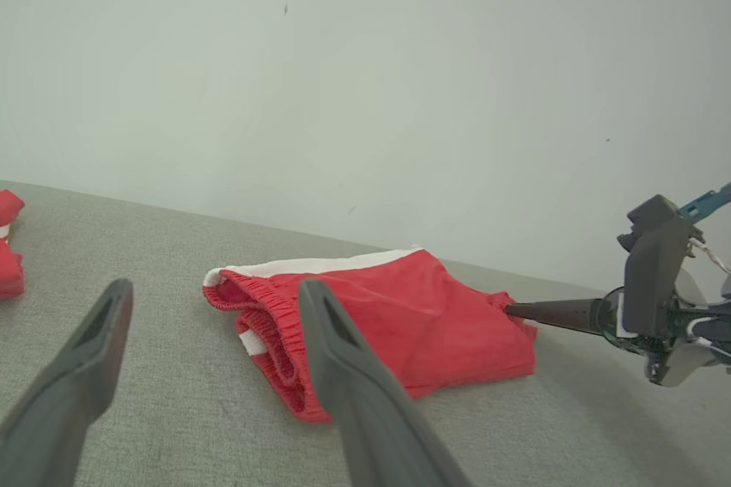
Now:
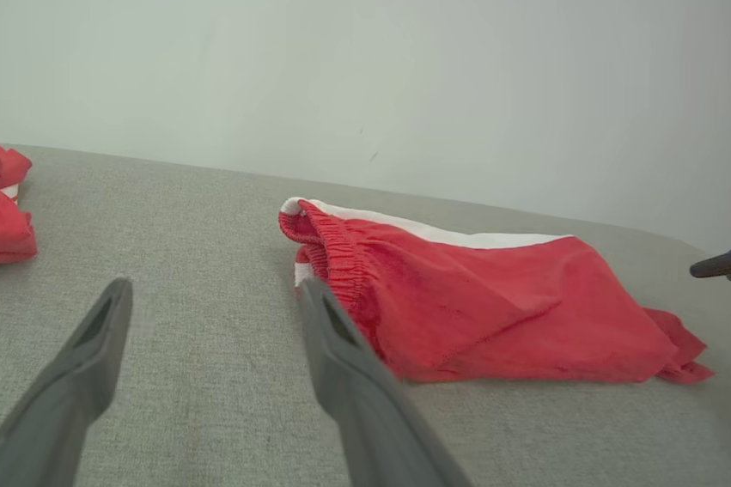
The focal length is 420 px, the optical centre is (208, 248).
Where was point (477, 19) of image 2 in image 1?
[447, 90]
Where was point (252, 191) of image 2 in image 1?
[233, 240]
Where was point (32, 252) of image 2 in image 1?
[19, 292]
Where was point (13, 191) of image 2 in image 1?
[4, 230]
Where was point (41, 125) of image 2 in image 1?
[34, 164]
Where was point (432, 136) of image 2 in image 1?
[405, 194]
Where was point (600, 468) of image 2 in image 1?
out of view
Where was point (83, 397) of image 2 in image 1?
on the gripper
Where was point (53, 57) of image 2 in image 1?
[51, 101]
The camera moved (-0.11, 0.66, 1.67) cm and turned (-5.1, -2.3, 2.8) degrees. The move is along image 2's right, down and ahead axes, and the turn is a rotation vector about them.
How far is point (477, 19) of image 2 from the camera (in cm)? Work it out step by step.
In image 1: (447, 90)
Lens distortion: small
With the camera's turn undone = (447, 90) rotated by (5.1, 2.3, -2.8) degrees = (471, 28)
Parallax in y = 28 - 19 = 9 px, too small to triangulate
Estimated depth ≈ 50.4 cm
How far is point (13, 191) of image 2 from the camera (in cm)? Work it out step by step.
In image 1: (4, 230)
Lens distortion: small
With the camera's turn undone = (4, 230) rotated by (5.1, 2.3, -2.8) degrees = (22, 203)
Parallax in y = 203 - 191 = 12 px
Pixels from centre = 203 - 248 = -45 px
Depth = (focal length · move down - pixels from centre · move ahead) / parallax = (420 · 0.66 - (-45) · 1.67) / 12 = (277.2 - (-75.15)) / 12 = 352.35 / 12 = 29.4 cm
